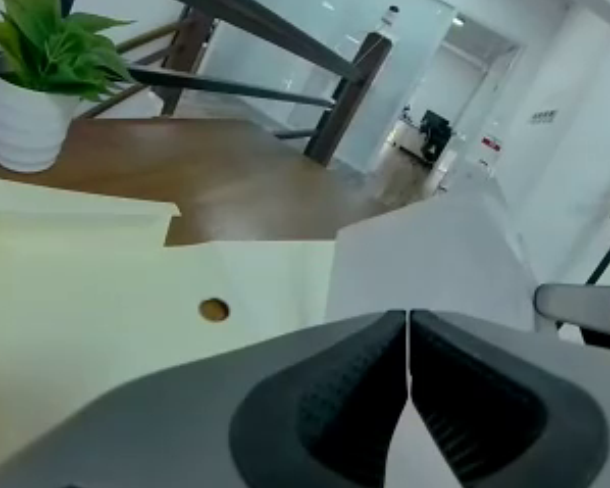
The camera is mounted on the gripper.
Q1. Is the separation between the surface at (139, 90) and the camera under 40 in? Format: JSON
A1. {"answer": false}

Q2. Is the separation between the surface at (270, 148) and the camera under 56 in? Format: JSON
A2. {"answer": true}

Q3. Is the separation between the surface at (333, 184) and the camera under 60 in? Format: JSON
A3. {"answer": true}

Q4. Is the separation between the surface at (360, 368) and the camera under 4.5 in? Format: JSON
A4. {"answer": true}

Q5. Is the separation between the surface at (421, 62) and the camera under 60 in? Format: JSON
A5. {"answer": false}

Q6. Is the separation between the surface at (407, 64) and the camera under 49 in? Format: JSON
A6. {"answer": false}

